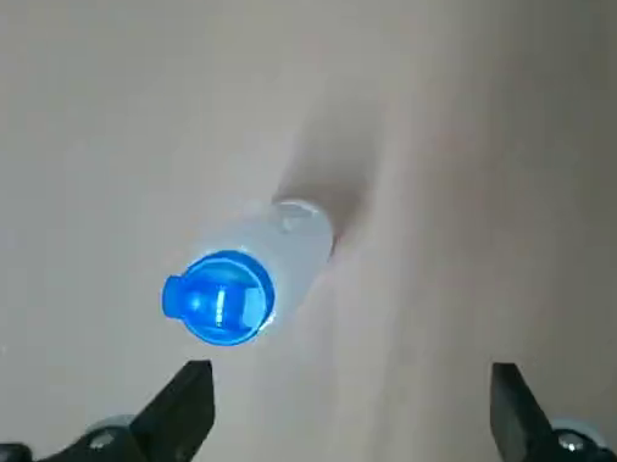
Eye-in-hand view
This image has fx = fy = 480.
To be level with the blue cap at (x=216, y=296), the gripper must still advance 136mm.
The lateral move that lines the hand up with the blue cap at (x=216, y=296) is 96mm to the left.
